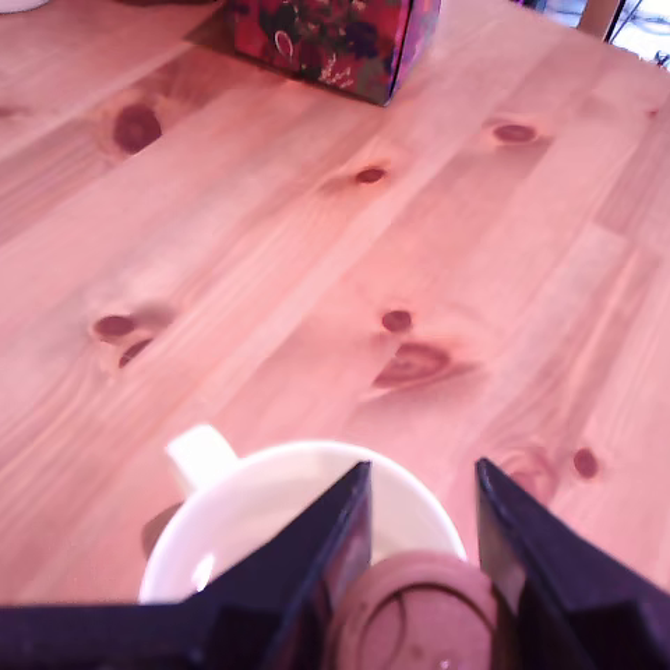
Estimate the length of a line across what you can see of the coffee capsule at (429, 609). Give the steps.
Physical size ≈ 2.3 cm
Endpoints: (335, 609), (497, 609)
Apparent size = 497 − 335 = 162 px
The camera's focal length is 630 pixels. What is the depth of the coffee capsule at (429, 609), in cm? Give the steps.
Distance from the camera = focal length × physical size ÷ apparent size = 630 × 2.3 ÷ 162 = 8.9 cm
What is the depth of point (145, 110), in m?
0.372
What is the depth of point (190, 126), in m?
0.370
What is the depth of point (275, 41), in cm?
40.0
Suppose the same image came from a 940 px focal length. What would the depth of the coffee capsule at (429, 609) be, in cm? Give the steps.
Distance from the camera = focal length × physical size ÷ apparent size = 940 × 2.3 ÷ 162 = 13.3 cm
